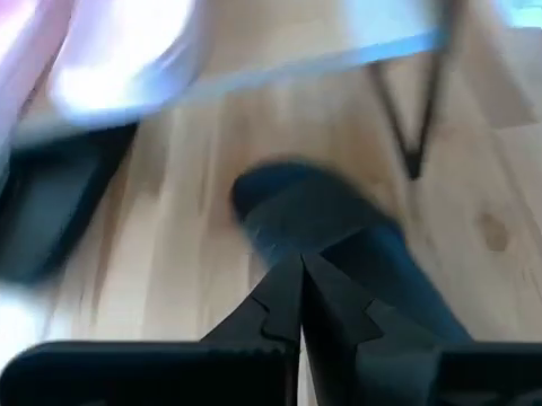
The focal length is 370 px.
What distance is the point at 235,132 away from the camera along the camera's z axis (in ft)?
1.259

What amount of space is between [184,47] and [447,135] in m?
0.245

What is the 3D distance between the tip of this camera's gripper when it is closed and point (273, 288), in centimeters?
3.3

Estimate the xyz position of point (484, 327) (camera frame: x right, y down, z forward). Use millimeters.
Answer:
(147, 86, 248)

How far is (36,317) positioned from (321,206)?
0.267 meters

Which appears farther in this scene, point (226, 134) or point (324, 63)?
point (226, 134)

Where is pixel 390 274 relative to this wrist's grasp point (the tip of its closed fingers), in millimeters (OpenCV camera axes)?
(69, 28, 135)

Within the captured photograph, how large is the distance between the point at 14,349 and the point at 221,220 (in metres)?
0.207

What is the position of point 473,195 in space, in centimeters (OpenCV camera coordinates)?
(16.7, -0.6, 29.8)

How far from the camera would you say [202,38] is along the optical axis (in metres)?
0.223

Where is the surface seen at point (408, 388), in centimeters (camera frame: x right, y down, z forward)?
(1.6, 2.2, 4.3)

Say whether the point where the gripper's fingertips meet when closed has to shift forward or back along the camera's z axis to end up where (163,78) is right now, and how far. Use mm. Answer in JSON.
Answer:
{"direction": "forward", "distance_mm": 96}

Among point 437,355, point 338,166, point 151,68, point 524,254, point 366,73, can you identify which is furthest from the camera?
point 366,73

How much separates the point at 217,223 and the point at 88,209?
0.431 ft

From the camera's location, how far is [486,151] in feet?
1.036

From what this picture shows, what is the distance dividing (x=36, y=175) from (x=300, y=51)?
1.032 feet

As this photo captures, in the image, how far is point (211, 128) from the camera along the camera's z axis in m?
0.393

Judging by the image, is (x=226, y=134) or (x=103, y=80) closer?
(x=103, y=80)

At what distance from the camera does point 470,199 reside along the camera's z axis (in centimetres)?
29.7

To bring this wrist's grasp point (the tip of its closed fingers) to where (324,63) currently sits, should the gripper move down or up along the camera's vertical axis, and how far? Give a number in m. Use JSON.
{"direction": "up", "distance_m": 0.100}

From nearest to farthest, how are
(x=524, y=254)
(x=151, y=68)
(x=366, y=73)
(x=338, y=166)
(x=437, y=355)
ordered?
1. (x=437, y=355)
2. (x=151, y=68)
3. (x=524, y=254)
4. (x=338, y=166)
5. (x=366, y=73)

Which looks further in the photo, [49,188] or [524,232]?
[49,188]

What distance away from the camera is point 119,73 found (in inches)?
7.93

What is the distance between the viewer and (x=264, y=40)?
224mm

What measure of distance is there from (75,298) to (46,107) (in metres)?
0.172

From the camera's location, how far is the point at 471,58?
373 mm

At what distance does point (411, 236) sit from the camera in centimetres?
29.2
